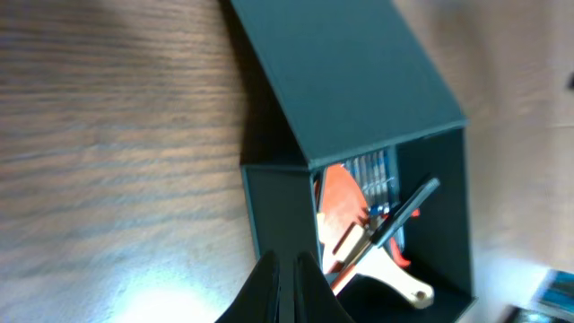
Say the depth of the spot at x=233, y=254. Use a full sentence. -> Judging by eye, the spot at x=233, y=254 is 224 mm from the camera.
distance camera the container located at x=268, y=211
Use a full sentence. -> In this image, the depth of the container located at x=268, y=211 is roughly 209 mm.
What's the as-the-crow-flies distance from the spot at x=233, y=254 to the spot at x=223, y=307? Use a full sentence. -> The actual distance between the spot at x=233, y=254 and the spot at x=223, y=307 is close to 40 mm.
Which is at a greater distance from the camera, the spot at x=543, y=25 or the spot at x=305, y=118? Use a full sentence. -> Comparing the spot at x=543, y=25 with the spot at x=305, y=118, the object at greater depth is the spot at x=543, y=25.
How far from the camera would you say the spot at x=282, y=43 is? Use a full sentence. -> In this image, the depth of the spot at x=282, y=43 is roughly 192 mm.
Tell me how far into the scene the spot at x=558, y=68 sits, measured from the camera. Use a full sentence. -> The spot at x=558, y=68 lies at roughly 806 mm from the camera.
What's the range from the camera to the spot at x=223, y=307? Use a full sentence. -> From the viewpoint of this photo, the spot at x=223, y=307 is 220 mm away.
